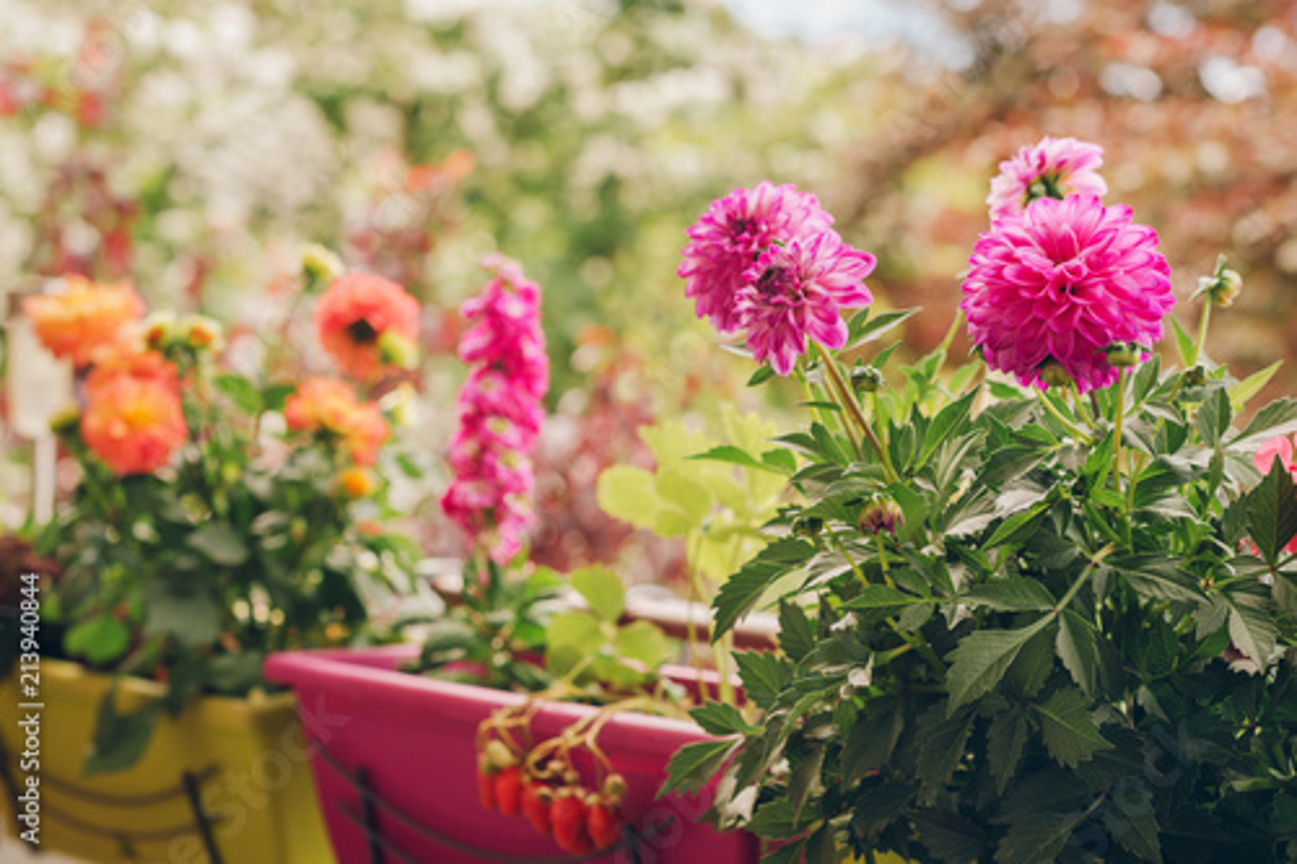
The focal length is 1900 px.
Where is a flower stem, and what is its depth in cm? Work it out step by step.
Location: (857, 411)
Endpoints: (815, 343), (896, 481)
Size in pixels = √((896 − 815)² + (481 − 343)²) = 160 px
Physical size ≈ 6.7 cm
Depth = focal length × physical size ÷ size in pixels = 1900 × 6.7 ÷ 160 = 79.6 cm
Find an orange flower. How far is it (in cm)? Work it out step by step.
Location: (84, 317)
Endpoints: (35, 328), (143, 302)
Size in pixels = √((143 − 35)² + (328 − 302)²) = 111 px
Physical size ≈ 7.8 cm
Depth = focal length × physical size ÷ size in pixels = 1900 × 7.8 ÷ 111 = 133.5 cm
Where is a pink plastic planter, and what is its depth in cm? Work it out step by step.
Location: (442, 766)
Endpoints: (265, 673), (753, 839)
Size in pixels = √((753 − 265)² + (839 − 673)²) = 515 px
Physical size ≈ 28.2 cm
Depth = focal length × physical size ÷ size in pixels = 1900 × 28.2 ÷ 515 = 104.0 cm
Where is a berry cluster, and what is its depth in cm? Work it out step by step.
Location: (548, 782)
Endpoints: (478, 730), (621, 836)
Size in pixels = √((621 − 478)² + (836 − 730)²) = 178 px
Physical size ≈ 9.0 cm
Depth = focal length × physical size ÷ size in pixels = 1900 × 9.0 ÷ 178 = 96.1 cm
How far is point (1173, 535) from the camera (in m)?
0.794
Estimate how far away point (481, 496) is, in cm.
112.9
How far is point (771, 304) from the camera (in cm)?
77.8
